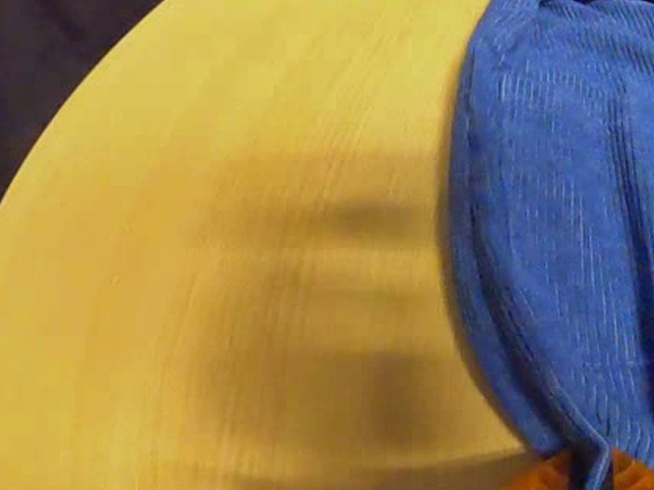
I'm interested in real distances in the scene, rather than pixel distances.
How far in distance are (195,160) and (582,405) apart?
0.795 feet

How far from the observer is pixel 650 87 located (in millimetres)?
182

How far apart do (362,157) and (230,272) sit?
0.269 feet

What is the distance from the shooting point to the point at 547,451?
130 mm

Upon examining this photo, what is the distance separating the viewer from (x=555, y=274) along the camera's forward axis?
0.15 meters

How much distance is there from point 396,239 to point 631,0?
0.660ft

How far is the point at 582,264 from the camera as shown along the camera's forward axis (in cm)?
15.2

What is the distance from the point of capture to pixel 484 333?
157mm

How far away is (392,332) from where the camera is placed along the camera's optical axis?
0.587ft

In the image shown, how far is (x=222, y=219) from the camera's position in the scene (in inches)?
9.69

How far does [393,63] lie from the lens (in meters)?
0.26

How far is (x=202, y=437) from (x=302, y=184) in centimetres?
13.0

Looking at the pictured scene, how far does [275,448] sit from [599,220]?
0.504 ft

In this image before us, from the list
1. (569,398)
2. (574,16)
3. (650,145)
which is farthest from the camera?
(574,16)

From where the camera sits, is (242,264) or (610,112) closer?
(610,112)

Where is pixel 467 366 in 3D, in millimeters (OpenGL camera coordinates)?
(46, -47, -160)

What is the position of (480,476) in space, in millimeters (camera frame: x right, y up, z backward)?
(42, -84, -141)

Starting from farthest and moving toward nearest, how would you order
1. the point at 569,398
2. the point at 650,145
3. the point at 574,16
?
the point at 574,16 > the point at 650,145 > the point at 569,398

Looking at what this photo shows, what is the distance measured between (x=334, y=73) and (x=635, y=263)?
20.6 centimetres

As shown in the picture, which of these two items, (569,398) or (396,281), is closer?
(569,398)

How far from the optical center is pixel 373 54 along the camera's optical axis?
0.28 metres

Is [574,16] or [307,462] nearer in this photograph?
[307,462]

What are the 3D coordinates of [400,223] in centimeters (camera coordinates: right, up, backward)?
(2.9, 0.9, -20.1)
